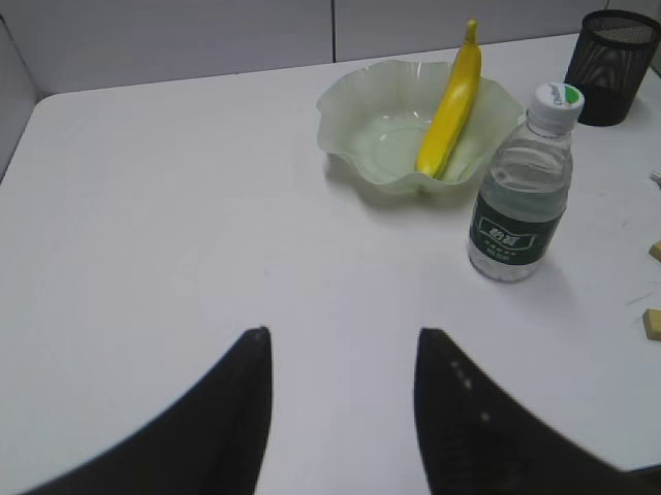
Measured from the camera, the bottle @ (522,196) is 369 millimeters away.
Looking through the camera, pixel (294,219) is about 498 millimeters away.
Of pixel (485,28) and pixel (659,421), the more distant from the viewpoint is pixel (485,28).
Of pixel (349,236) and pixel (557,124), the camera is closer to pixel (557,124).
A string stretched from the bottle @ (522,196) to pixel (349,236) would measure 167 millimeters.
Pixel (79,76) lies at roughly 664 millimeters from the camera.
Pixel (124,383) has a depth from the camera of 384 millimeters.
